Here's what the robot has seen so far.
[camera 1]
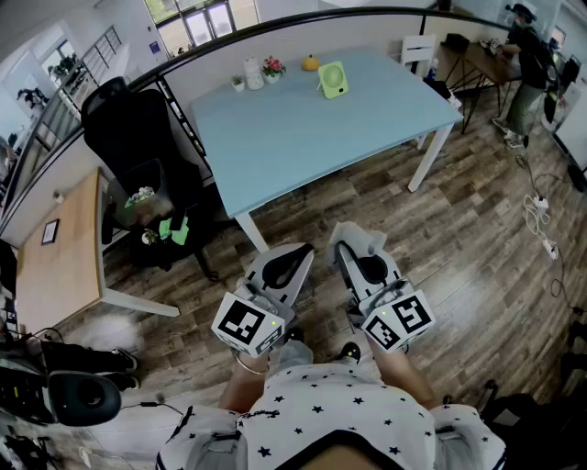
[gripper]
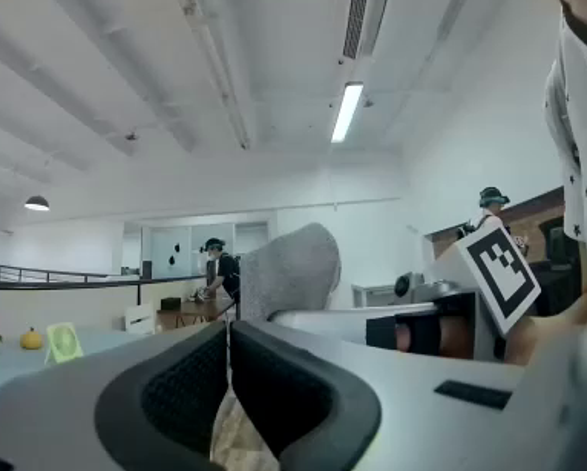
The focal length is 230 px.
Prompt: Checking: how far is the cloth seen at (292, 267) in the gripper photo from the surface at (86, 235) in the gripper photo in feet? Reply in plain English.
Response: Close to 18.9 ft.

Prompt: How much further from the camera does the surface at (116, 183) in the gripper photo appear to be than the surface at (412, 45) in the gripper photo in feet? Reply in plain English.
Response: It's 6.0 ft farther away.

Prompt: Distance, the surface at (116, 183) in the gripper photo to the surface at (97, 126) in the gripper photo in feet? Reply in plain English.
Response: I'd say 4.9 ft.

